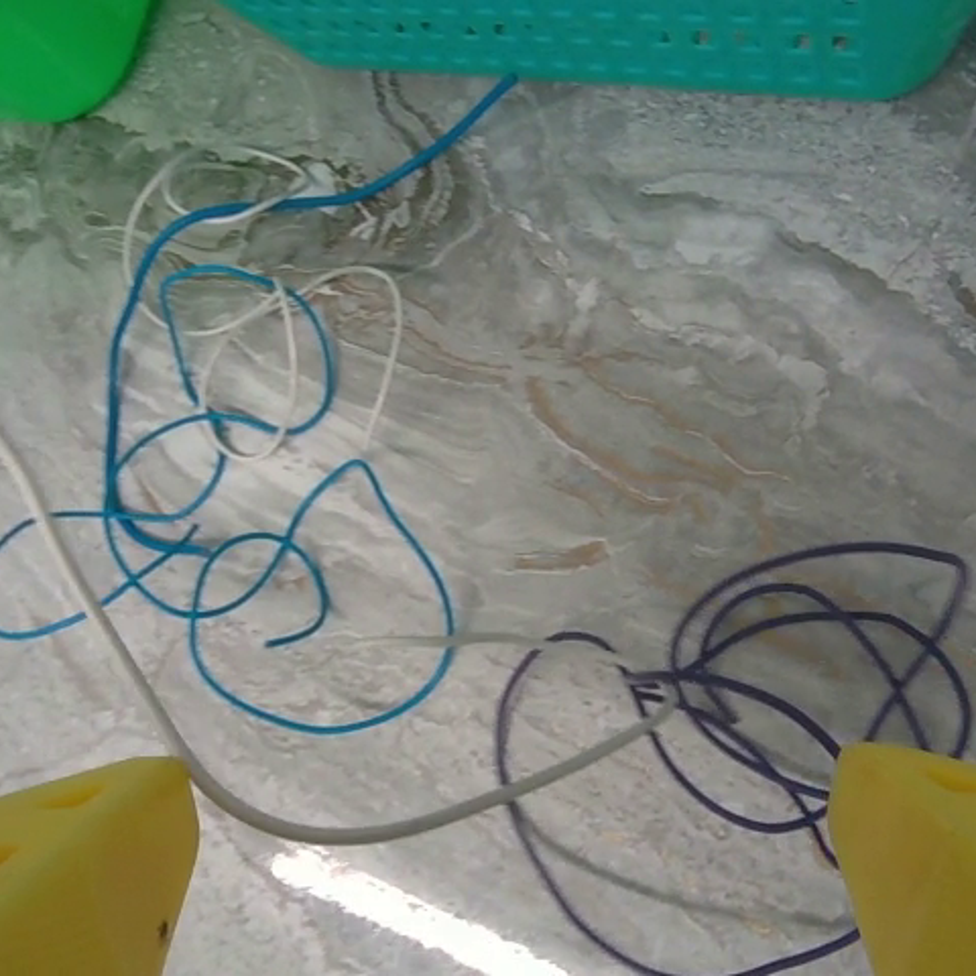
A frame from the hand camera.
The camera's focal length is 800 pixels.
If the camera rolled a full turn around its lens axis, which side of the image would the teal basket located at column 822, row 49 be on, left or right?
right
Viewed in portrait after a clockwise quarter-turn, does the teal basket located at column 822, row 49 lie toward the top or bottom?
bottom
